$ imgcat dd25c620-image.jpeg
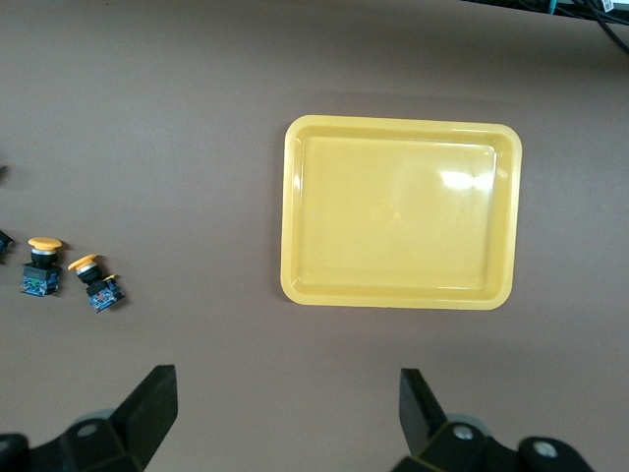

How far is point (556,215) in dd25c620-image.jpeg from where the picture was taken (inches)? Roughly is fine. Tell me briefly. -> Depth: 22 in.
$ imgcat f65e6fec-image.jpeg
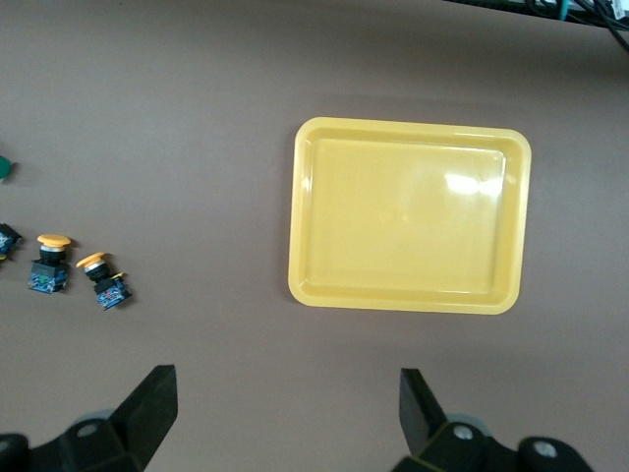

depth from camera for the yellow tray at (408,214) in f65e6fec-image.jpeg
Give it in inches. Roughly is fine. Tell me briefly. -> 22 in, roughly.
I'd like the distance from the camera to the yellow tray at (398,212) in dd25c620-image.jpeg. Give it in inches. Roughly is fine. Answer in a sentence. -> The camera is 22 in from the yellow tray at (398,212) in dd25c620-image.jpeg.
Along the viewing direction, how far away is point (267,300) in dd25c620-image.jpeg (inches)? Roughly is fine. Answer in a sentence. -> The camera is 22 in from point (267,300) in dd25c620-image.jpeg.
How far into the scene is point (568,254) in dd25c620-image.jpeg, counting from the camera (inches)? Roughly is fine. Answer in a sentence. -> Point (568,254) in dd25c620-image.jpeg sits about 22 in away.
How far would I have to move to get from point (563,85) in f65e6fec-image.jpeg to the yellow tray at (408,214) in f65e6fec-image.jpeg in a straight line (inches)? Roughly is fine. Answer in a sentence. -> That's roughly 12 in.
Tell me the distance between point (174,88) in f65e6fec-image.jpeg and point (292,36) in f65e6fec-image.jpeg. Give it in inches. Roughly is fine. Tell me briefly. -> Best guess: 7 in.
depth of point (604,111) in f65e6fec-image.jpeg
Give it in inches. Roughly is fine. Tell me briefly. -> 22 in from the camera.
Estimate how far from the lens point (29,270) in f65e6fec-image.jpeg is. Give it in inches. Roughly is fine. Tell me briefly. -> 22 in or so.
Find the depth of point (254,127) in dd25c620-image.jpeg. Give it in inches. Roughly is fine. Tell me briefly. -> About 22 in.
